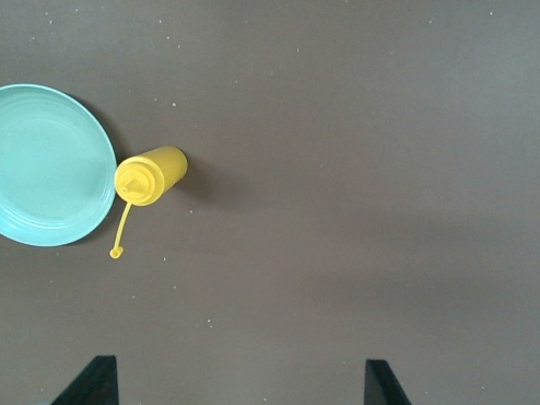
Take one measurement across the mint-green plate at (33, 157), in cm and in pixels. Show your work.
Actual size: about 19.6 cm
Edge pixels: (33, 85), (33, 244)
Size in pixels = 244 - 85 = 159 px
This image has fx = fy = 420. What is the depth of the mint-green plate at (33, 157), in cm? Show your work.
Depth = focal length * actual size / size in pixels = 420 * 19.6 / 159 = 51.8 cm
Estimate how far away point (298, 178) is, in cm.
54.1
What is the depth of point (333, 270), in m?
0.573
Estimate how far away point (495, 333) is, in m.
0.601
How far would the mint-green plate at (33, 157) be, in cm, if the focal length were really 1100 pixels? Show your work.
Depth = focal length * actual size / size in pixels = 1100 * 19.6 / 159 = 135.6 cm
